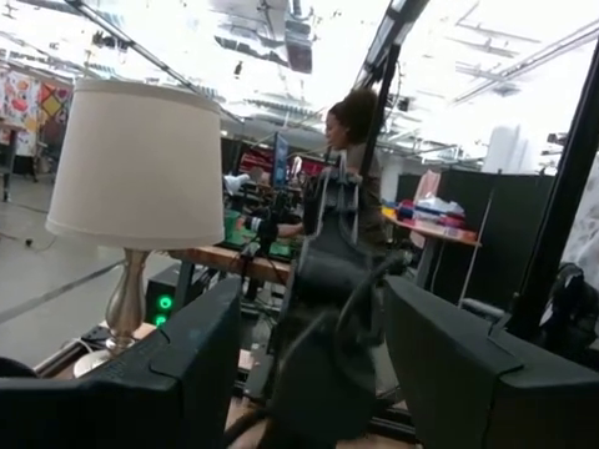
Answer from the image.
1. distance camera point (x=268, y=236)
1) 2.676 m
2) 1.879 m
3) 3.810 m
2
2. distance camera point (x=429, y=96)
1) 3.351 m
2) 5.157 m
2
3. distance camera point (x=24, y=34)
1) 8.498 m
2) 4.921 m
2
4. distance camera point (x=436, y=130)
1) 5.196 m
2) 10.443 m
1
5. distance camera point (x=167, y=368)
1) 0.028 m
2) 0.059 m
2
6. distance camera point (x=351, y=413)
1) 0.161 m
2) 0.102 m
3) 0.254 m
3
